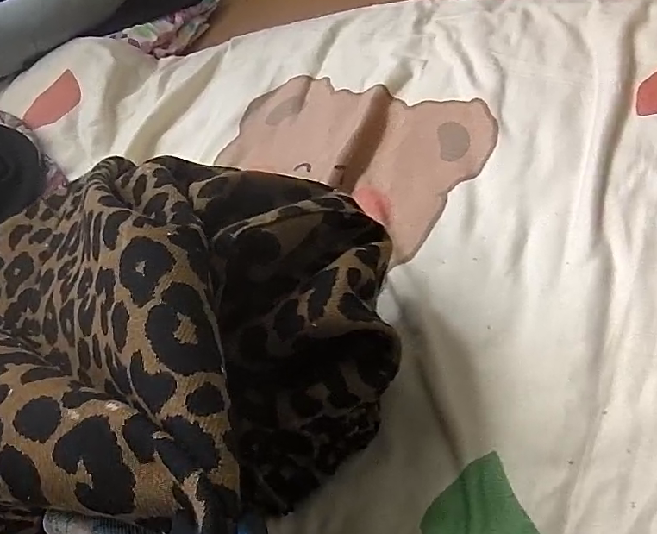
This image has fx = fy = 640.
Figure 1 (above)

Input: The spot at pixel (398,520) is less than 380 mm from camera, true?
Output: Yes
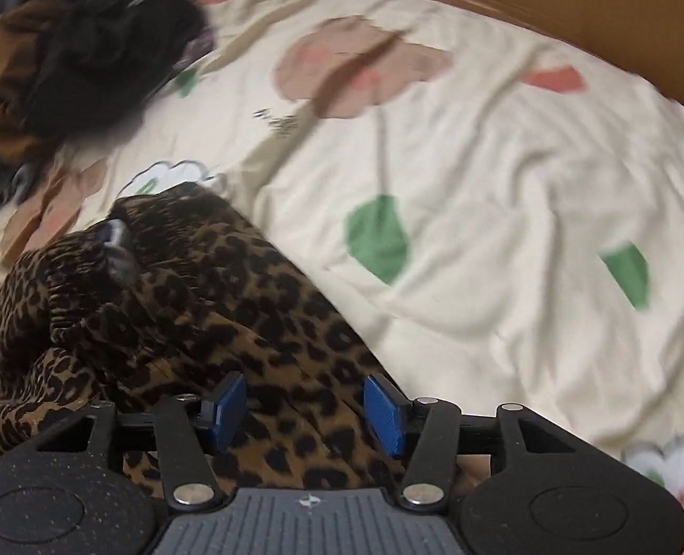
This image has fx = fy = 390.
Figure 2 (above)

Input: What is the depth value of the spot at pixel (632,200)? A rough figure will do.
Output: 247 mm
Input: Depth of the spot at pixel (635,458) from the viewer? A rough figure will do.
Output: 165 mm
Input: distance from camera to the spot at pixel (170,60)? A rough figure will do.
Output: 425 mm
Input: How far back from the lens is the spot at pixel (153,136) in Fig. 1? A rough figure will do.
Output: 406 mm
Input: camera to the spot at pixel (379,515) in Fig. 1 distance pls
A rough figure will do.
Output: 231 mm
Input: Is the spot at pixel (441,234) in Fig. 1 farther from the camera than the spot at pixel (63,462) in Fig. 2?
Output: Yes
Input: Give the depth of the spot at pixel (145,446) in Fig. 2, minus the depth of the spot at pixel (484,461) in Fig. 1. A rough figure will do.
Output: -155 mm
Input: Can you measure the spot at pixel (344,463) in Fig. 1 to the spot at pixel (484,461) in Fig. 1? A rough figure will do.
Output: 56 mm
